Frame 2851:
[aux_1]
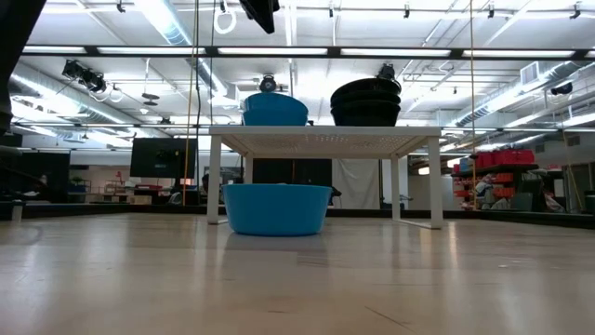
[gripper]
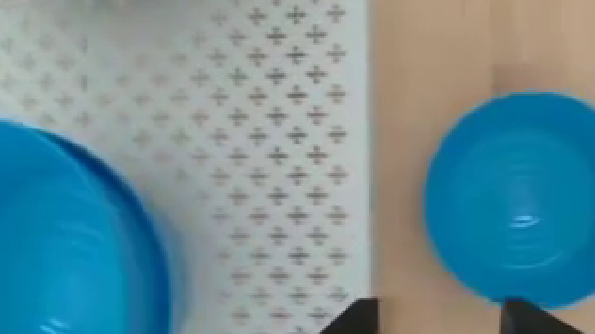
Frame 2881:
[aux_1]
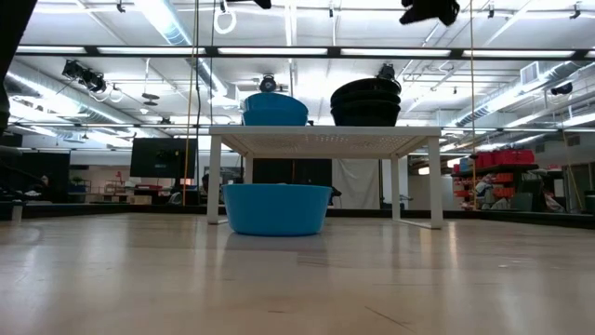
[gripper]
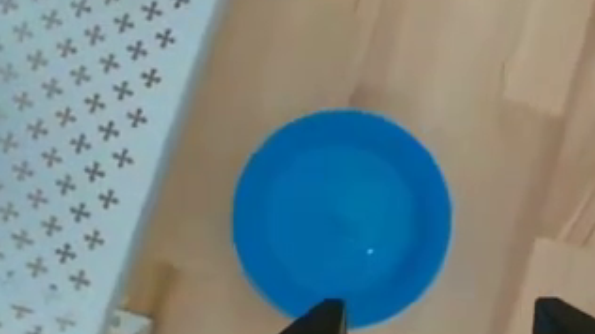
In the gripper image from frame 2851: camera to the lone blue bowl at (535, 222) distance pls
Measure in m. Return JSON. {"value_m": 0.353}
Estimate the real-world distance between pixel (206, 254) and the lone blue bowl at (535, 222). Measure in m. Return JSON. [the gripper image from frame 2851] {"value_m": 0.206}
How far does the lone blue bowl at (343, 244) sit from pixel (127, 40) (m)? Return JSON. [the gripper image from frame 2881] {"value_m": 0.183}
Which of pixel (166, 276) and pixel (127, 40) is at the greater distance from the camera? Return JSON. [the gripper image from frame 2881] {"value": "pixel (166, 276)"}
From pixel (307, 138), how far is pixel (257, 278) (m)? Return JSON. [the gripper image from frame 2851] {"value_m": 0.061}
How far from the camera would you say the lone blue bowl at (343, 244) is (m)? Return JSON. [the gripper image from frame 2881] {"value_m": 0.373}
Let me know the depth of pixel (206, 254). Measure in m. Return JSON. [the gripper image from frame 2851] {"value_m": 0.254}
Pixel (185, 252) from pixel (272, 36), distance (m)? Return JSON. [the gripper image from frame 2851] {"value_m": 0.094}
